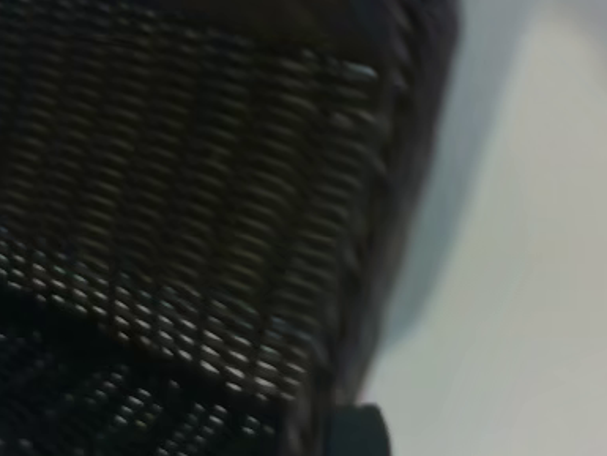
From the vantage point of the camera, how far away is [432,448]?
14.14 inches

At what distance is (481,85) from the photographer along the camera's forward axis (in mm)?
369

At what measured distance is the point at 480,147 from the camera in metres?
0.37

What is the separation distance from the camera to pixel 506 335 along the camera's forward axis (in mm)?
356

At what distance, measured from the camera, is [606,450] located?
344 millimetres

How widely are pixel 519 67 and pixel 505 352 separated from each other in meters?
0.12

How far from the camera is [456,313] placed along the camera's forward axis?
361mm

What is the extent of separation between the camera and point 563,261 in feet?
1.16

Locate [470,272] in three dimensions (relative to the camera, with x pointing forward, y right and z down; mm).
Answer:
(362, 72, 19)

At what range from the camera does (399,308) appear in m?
0.37

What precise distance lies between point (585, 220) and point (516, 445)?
9.9 centimetres

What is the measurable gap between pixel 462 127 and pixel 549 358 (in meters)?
0.11

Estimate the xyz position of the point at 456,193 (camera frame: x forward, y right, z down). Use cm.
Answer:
(36.6, 6.8, -1.6)

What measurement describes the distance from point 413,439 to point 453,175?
11.7cm

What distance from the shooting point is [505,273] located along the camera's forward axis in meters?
0.36

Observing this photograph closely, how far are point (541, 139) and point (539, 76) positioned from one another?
1.11 inches

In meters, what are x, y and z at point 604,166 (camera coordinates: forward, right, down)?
(0.353, 0.126, -0.026)
